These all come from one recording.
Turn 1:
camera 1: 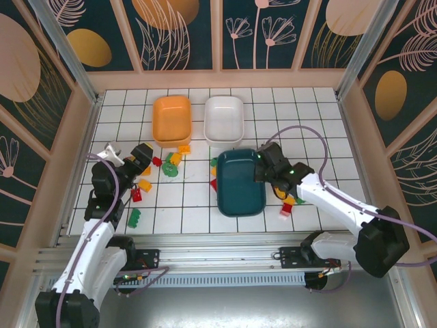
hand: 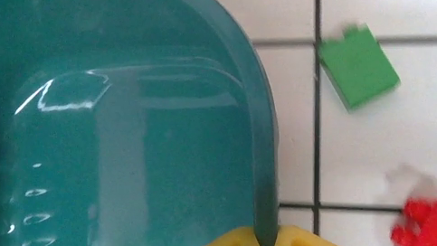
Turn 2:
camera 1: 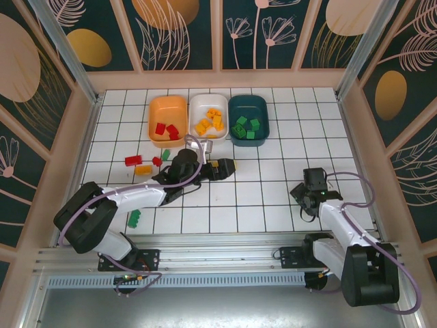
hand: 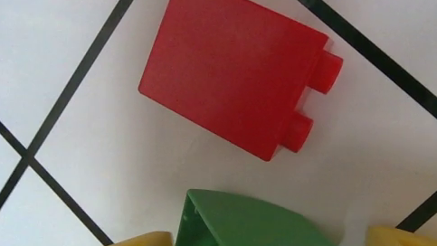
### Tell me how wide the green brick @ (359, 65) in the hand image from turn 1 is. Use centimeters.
3.3

